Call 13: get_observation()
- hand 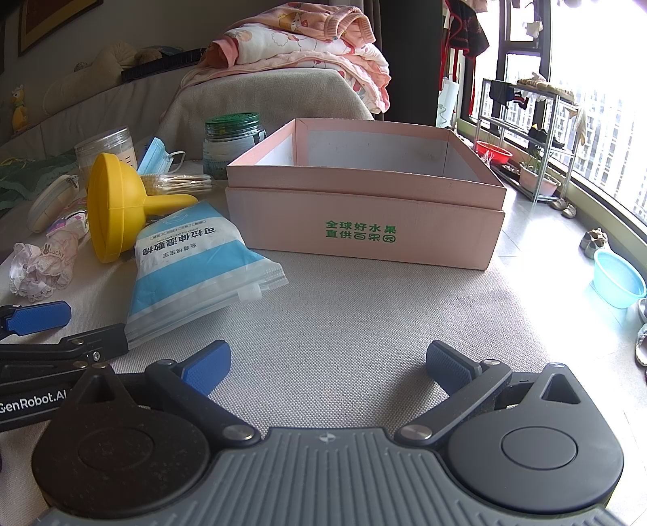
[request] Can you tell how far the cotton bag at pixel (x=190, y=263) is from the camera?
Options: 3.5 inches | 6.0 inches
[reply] 6.0 inches
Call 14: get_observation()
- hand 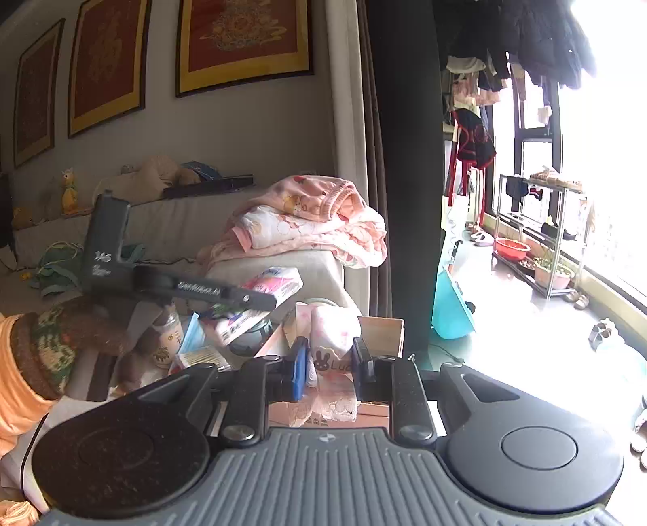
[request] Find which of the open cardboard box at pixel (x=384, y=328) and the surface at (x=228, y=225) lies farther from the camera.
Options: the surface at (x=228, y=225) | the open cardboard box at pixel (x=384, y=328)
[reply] the surface at (x=228, y=225)
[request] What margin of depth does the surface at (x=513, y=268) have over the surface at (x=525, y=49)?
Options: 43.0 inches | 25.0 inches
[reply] 43.0 inches
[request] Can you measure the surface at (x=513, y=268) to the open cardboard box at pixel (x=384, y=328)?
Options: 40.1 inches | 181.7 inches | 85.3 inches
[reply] 85.3 inches
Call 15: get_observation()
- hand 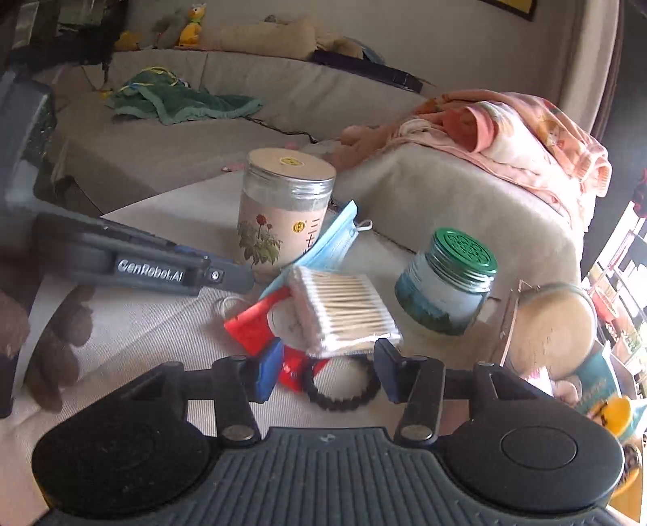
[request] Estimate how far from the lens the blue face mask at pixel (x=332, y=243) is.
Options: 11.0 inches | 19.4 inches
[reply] 11.0 inches
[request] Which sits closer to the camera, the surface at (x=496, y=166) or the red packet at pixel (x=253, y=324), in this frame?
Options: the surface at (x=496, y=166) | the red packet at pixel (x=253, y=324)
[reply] the red packet at pixel (x=253, y=324)
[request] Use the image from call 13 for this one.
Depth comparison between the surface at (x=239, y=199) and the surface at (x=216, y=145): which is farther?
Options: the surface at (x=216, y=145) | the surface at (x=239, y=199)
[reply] the surface at (x=216, y=145)
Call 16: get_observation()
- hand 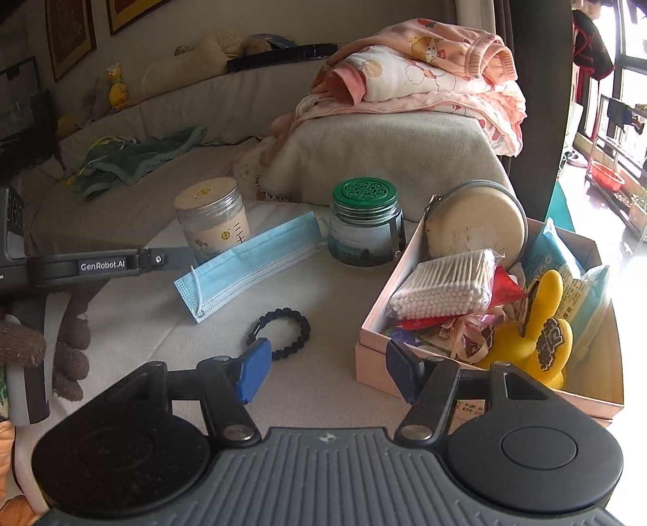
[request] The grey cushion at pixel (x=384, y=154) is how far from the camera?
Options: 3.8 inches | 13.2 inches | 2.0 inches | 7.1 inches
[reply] 13.2 inches
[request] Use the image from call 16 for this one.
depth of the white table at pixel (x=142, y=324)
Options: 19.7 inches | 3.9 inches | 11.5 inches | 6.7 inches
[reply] 11.5 inches
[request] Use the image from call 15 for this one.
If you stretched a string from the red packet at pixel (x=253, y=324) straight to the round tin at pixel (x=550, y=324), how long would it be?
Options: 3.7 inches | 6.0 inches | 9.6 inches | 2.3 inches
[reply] 9.6 inches
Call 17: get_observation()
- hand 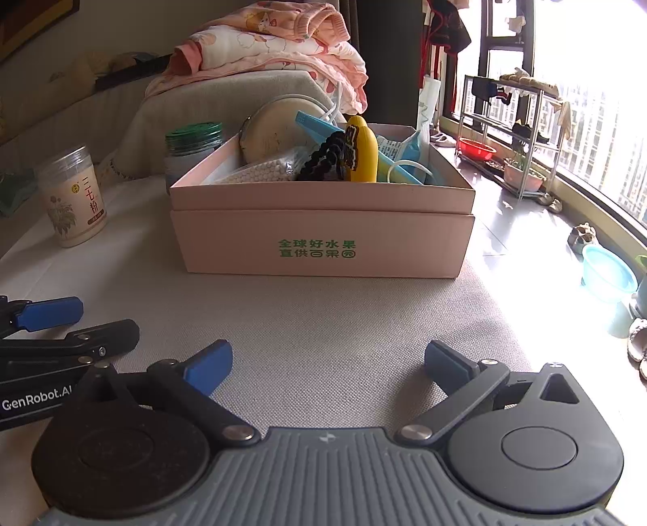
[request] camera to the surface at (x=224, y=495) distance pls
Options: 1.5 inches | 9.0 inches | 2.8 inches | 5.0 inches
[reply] 1.5 inches
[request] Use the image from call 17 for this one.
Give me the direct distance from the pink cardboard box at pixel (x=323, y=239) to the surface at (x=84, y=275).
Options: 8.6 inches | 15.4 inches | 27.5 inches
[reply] 8.6 inches
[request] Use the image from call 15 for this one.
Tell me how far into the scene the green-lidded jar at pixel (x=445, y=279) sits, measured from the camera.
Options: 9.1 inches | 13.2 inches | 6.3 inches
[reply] 9.1 inches
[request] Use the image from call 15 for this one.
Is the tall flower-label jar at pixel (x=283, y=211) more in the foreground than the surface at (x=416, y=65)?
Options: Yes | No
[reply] Yes
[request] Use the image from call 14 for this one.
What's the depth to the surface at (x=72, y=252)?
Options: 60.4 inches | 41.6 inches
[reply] 41.6 inches
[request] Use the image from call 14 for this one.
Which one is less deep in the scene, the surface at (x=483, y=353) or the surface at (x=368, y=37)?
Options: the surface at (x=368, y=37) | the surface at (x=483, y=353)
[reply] the surface at (x=368, y=37)
